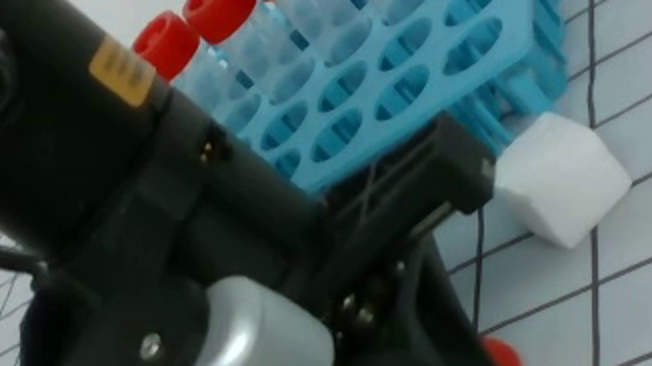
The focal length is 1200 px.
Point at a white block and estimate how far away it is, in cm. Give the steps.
Position in the image: (559, 177)
Edge pixels: (518, 220), (599, 139)
Apparent span = sqrt((599 - 518)^2 + (220 - 139)^2) = 115 px
Actual span ≈ 3.7 cm
Depth = focal length * actual span / apparent span = 1200 * 3.7 / 115 = 38.6 cm
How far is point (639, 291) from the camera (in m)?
0.37
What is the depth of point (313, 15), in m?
0.49
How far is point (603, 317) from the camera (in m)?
0.37
